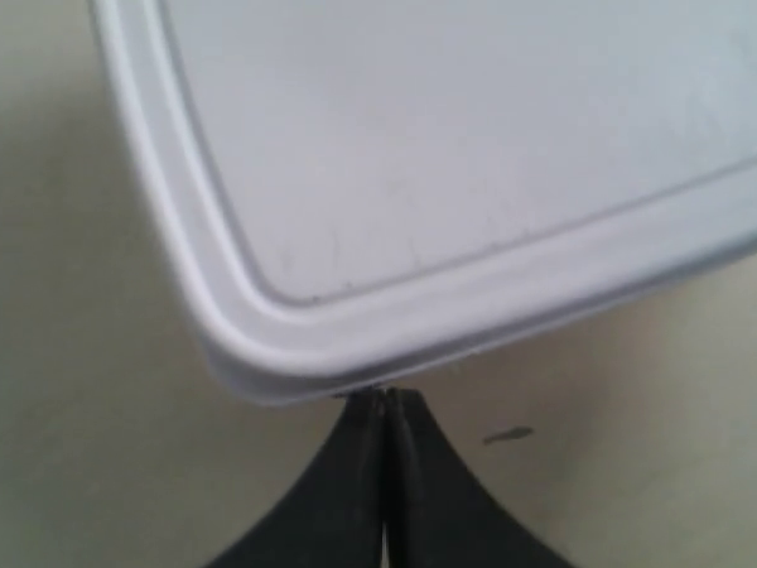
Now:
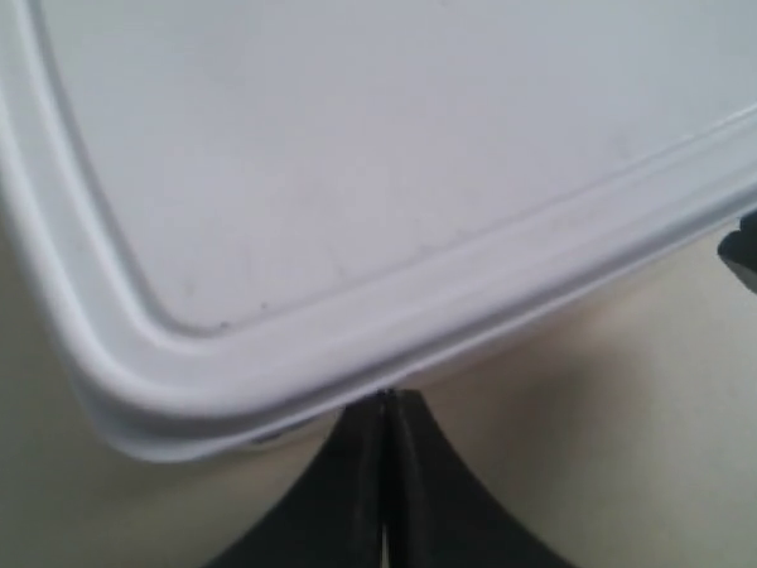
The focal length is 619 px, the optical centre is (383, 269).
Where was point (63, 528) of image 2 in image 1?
out of view
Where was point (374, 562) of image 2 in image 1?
on the gripper
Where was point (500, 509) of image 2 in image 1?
on the gripper
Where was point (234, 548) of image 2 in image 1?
on the gripper
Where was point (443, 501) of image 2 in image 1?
on the gripper
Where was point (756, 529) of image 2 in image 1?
out of view
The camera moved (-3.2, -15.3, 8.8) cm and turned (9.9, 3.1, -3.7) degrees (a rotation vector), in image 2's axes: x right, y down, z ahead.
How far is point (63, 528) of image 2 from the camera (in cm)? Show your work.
Match in image 1: out of view, so can't triangulate
Estimated depth: about 14.1 cm
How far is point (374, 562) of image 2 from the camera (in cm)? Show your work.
Match in image 1: it moves with the camera, so can't triangulate
Estimated depth: about 6.7 cm
